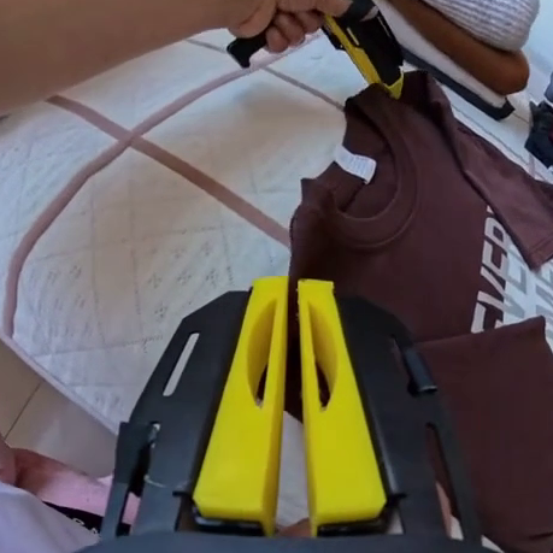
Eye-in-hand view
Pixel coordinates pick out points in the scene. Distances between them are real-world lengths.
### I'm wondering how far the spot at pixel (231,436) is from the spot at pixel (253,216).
My estimate is 241mm.

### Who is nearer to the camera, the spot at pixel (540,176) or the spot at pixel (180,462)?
Pretty sure it's the spot at pixel (180,462).

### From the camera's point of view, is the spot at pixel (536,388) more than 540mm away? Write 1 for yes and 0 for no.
0

